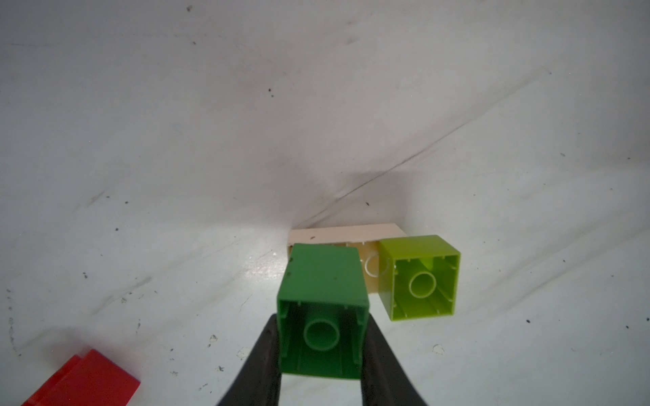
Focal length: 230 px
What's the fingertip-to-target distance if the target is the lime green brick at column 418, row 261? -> Looks like 5.2 cm.
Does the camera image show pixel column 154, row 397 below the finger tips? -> Yes.
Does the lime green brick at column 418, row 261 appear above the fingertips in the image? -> Yes.
